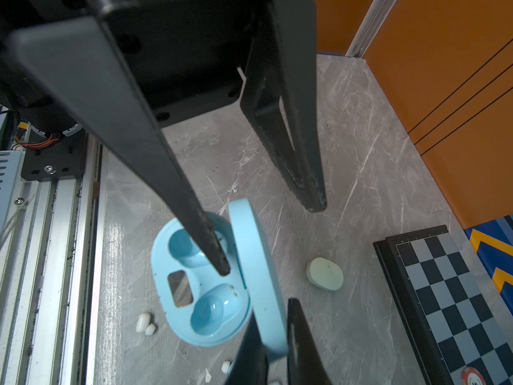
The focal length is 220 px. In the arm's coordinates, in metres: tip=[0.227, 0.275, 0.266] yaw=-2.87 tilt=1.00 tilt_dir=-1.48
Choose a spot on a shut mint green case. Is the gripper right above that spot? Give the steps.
Shut mint green case: pixel (324, 274)
Spot straight below the gripper: (229, 314)
Gap right in the picture ≈ 0.142 m
Gap up in the picture ≈ 0.050 m
Picture right, in the arm's axes = (cos(yaw), sin(yaw)) = (cos(-2.87), sin(-2.87)) = (-0.963, -0.268)
Picture up, in the arm's axes = (-sin(yaw), cos(yaw)) = (0.268, -0.963)
Move = gap right × picture right + gap up × picture up = 0.142 × (-0.963, -0.268) + 0.050 × (0.268, -0.963) = (-0.123, -0.086) m
Target = tip + move = (0.227, 0.275) + (-0.123, -0.086) = (0.104, 0.189) m
Length of the move = √((-0.123)² + (-0.086)²) = 0.150 m
Lined up (within 0.02 m)? 0.150 ≥ 0.02, so no
